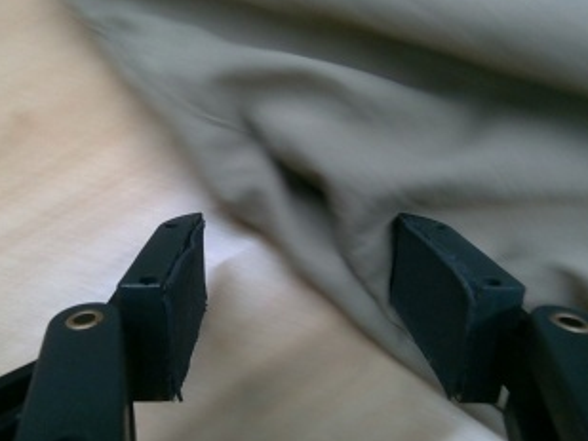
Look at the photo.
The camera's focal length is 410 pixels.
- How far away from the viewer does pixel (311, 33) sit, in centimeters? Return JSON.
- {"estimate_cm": 12.1}
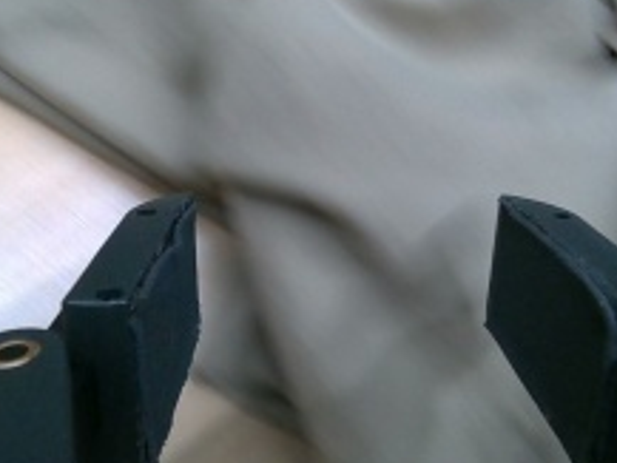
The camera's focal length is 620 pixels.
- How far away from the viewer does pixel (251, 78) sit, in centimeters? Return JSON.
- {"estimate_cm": 15.4}
